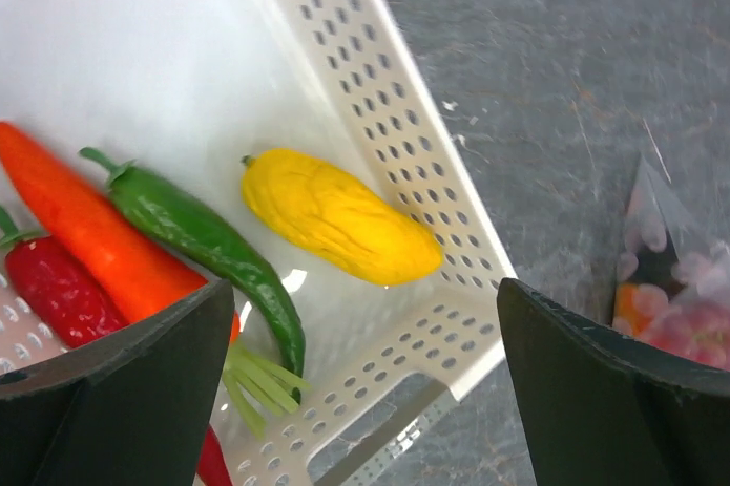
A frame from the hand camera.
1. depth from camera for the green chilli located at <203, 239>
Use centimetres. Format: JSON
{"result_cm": 22.5}
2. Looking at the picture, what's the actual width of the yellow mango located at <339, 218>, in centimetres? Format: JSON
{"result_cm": 4.6}
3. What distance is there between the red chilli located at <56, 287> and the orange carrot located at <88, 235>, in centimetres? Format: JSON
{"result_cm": 2.7}
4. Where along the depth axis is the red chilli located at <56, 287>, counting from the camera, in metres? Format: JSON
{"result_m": 0.203}
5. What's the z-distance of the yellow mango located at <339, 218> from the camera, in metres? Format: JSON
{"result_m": 0.238}
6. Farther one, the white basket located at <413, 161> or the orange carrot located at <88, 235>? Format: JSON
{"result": "white basket"}
